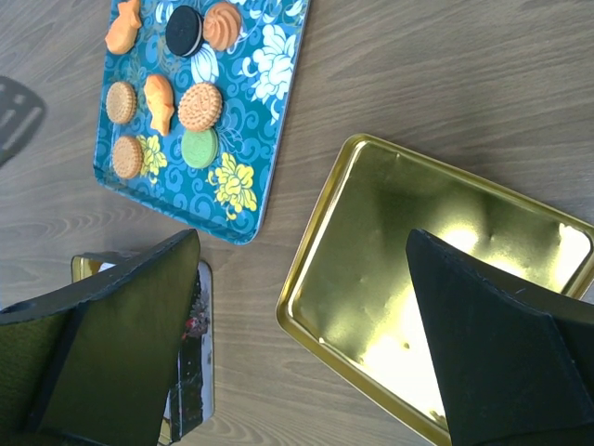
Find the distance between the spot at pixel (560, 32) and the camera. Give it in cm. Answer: 21.0 cm
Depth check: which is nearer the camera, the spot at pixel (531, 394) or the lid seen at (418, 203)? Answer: The spot at pixel (531, 394)
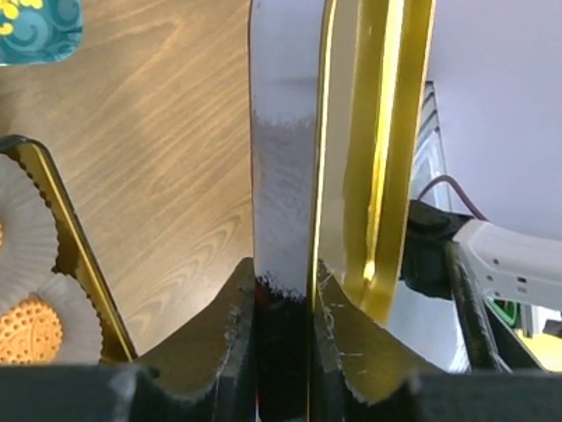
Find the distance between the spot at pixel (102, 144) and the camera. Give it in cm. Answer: 36.9 cm
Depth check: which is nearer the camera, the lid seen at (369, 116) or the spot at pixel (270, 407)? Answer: The spot at pixel (270, 407)
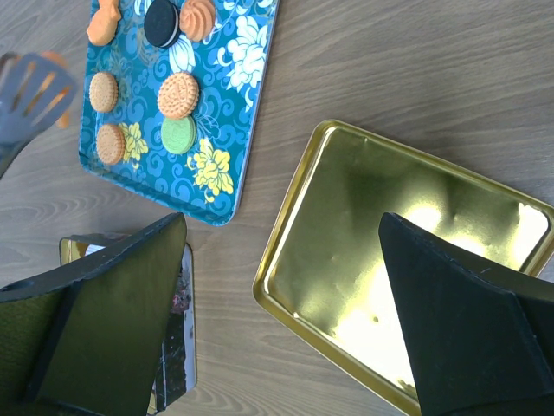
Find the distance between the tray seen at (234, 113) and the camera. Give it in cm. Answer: 31.6 cm
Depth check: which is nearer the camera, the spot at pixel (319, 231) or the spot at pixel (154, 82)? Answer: The spot at pixel (319, 231)
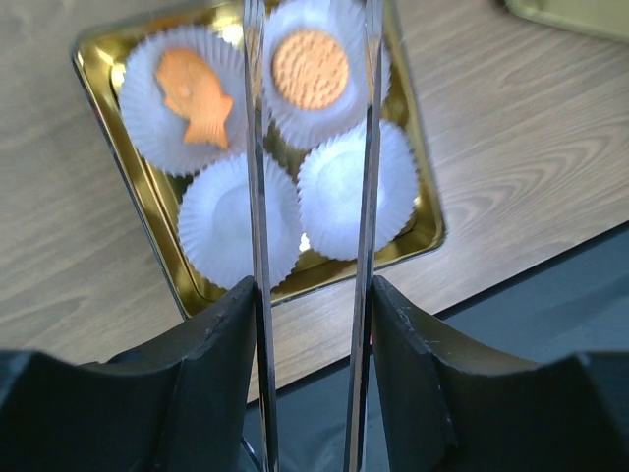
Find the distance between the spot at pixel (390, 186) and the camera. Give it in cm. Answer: 26.9 cm
